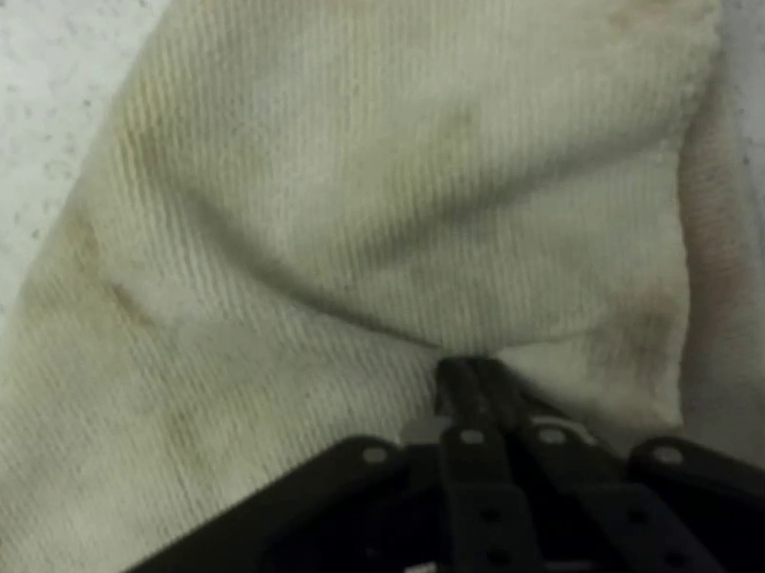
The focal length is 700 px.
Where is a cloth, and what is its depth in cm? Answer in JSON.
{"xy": [409, 177], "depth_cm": 14.9}
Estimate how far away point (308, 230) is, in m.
0.153
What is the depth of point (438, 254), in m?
0.155
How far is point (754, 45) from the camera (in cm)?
15.4
